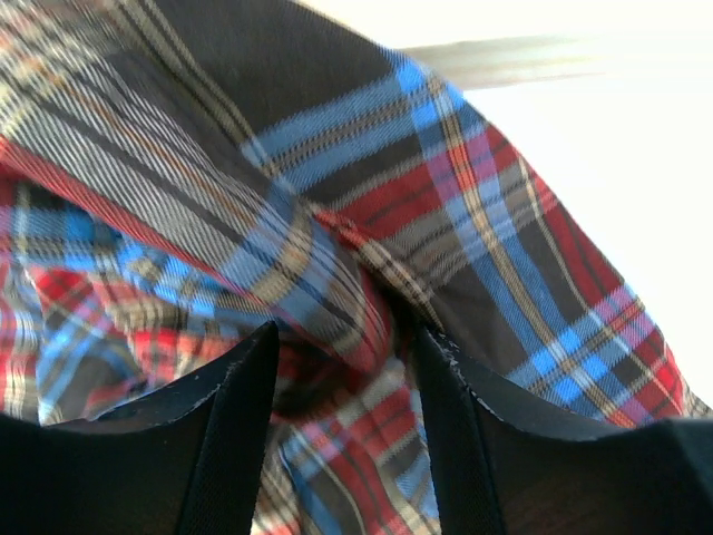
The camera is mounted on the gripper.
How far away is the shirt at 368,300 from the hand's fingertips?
2.0 cm.
